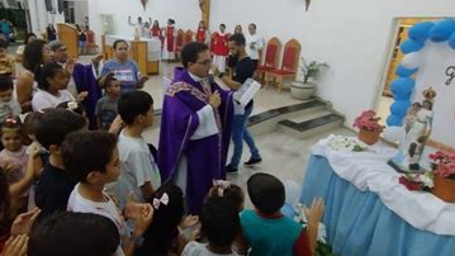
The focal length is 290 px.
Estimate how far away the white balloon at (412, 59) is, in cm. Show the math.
Edges: (400, 62), (421, 62)
Actual span ~ 16.8 cm
Span in the image = 421 - 400 = 21 px
Distance = focal length * actual span / span in the image = 290 * 16.8 / 21 = 232.0 cm
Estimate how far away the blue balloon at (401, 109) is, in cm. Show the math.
Edges: (389, 106), (409, 106)
Actual span ~ 17.0 cm
Span in the image = 409 - 389 = 20 px
Distance = focal length * actual span / span in the image = 290 * 17.0 / 20 = 246.5 cm
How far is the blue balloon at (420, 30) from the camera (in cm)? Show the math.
Edges: (426, 21), (418, 42)
Actual span ~ 18.1 cm
Span in the image = sqrt((426 - 418)**2 + (42 - 21)**2) = 22 px
Distance = focal length * actual span / span in the image = 290 * 18.1 / 22 = 238.6 cm
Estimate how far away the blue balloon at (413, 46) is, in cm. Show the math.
Edges: (400, 45), (424, 45)
Actual span ~ 20.1 cm
Span in the image = 424 - 400 = 24 px
Distance = focal length * actual span / span in the image = 290 * 20.1 / 24 = 242.9 cm
